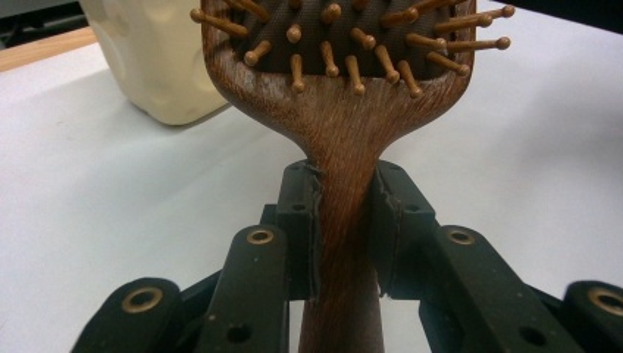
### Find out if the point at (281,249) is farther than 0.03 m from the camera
Yep.

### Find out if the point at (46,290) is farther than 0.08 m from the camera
Yep.

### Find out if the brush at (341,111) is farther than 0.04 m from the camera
Yep.

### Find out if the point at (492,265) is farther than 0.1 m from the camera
Nope.

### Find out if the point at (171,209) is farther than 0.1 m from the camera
Yep.

